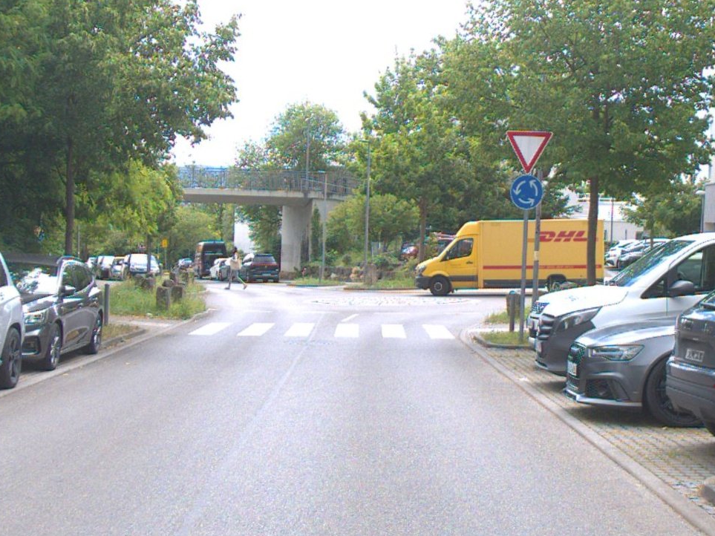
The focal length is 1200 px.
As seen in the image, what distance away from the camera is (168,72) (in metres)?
20.1

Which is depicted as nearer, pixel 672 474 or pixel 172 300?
pixel 672 474

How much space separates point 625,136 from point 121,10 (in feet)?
28.8

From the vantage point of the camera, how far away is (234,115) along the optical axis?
21.5 meters

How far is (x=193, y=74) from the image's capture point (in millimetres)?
21160

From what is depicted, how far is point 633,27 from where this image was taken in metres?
20.2

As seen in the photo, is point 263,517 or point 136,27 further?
point 136,27

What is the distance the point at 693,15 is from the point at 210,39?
889 cm

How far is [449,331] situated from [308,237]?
52.6 meters

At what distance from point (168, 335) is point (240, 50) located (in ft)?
18.4

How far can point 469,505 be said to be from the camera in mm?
7744

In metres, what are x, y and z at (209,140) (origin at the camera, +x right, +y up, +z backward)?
(-2.64, 2.16, -21.38)

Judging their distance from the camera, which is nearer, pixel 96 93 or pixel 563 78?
pixel 96 93

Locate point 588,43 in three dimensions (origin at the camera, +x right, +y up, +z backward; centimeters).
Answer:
(439, 407, -2270)

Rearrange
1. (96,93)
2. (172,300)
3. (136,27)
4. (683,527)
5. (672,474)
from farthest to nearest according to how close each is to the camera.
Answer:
(172,300) → (136,27) → (96,93) → (672,474) → (683,527)

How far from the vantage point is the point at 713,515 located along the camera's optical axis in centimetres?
732

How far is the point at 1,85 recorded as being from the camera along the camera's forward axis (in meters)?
20.1

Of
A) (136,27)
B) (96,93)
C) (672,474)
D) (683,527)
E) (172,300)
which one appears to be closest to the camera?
(683,527)

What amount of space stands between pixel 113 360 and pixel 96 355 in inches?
21.1

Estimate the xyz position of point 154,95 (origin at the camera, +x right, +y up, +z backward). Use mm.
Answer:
(-3405, 2762, -20197)

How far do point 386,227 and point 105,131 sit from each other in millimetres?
48391

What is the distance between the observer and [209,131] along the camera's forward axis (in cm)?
2180

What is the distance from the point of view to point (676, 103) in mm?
22053
